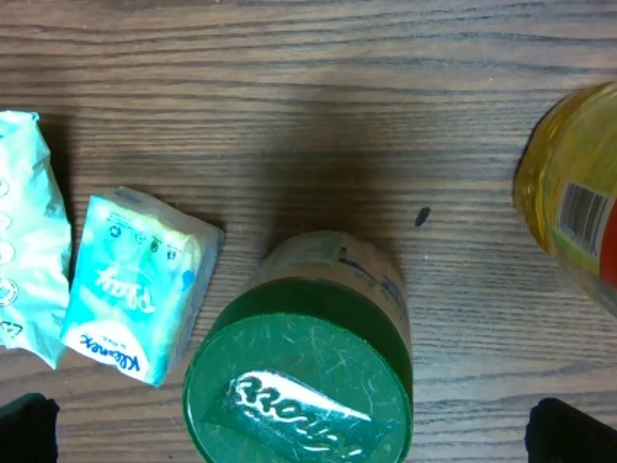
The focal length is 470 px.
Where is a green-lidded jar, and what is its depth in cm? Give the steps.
Location: (299, 409)
Endpoints: (188, 370), (411, 370)
Size in pixels = 411 - 188 = 223 px
True size ≈ 6.1 cm
Distance from the camera = focal length · true size / size in pixels = 470 · 6.1 / 223 = 12.9 cm
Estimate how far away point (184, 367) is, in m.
0.234
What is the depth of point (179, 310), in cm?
19.5
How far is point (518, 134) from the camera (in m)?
0.178
